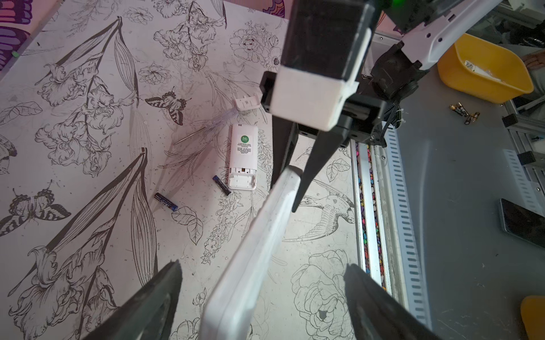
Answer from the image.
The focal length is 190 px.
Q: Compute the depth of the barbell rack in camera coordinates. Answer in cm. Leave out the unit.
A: barbell rack not found
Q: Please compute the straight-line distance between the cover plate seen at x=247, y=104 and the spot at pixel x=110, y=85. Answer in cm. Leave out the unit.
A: 27.9
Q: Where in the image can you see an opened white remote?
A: x=241, y=153
